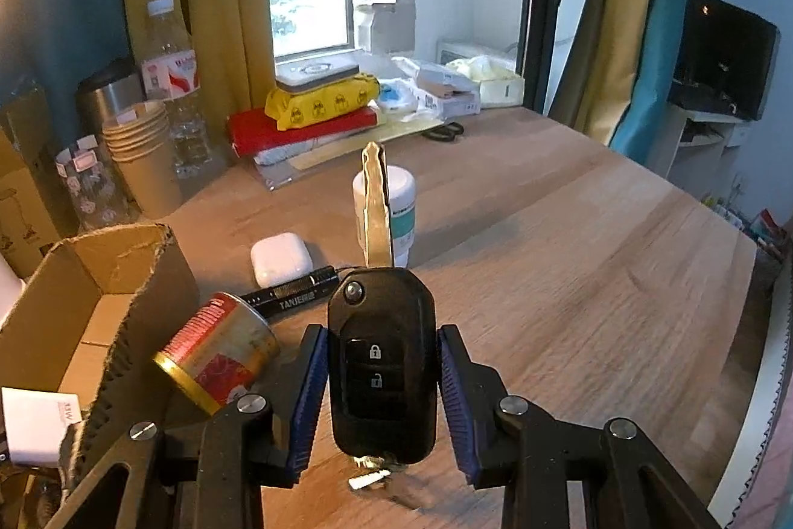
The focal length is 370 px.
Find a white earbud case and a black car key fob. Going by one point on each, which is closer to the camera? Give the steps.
White earbud case: pixel (281, 257), depth ≈ 27.8 cm
Black car key fob: pixel (382, 366), depth ≈ 10.4 cm
Comparison: 10.4 < 27.8
Closer: black car key fob
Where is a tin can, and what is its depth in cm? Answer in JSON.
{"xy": [218, 348], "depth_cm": 17.8}
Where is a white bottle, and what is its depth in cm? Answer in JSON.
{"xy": [401, 216], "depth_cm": 25.0}
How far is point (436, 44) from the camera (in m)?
2.27
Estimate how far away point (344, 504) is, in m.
0.16
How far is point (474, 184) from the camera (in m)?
0.38
